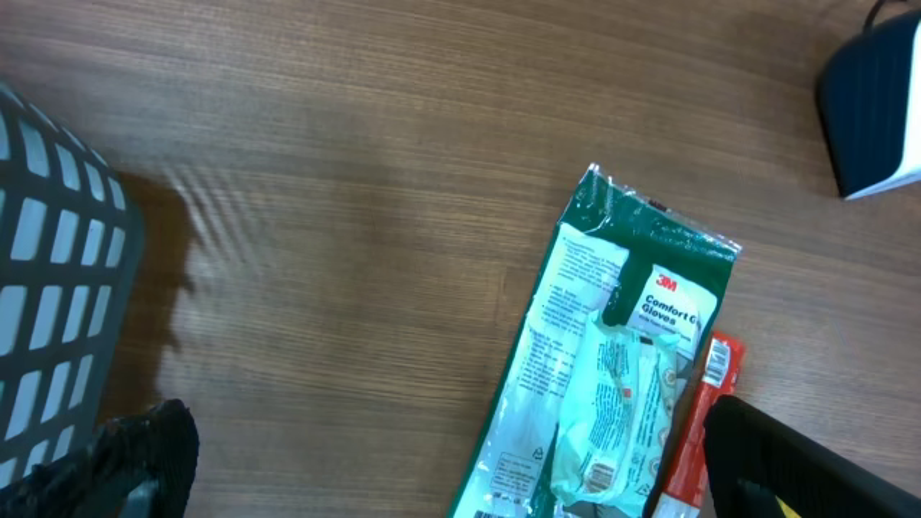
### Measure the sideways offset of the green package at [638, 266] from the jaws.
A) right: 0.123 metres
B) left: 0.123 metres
A

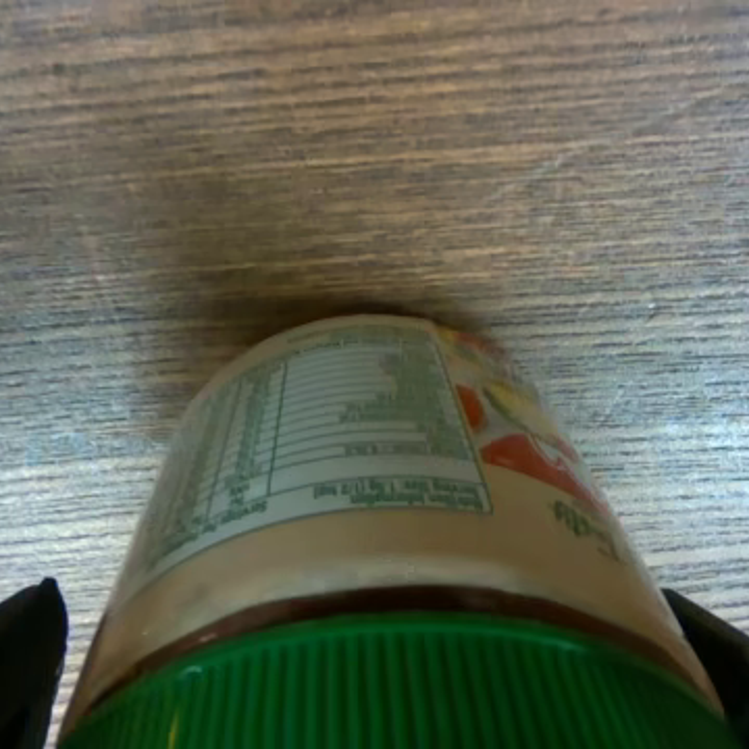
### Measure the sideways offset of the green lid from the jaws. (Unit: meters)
Right: 0.003 metres

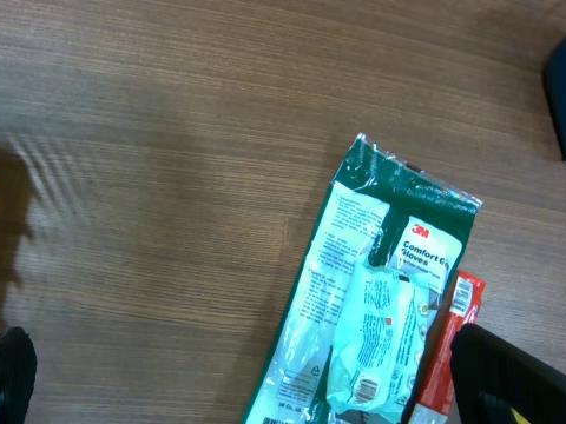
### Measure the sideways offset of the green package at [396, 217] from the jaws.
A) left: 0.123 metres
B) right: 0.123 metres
B

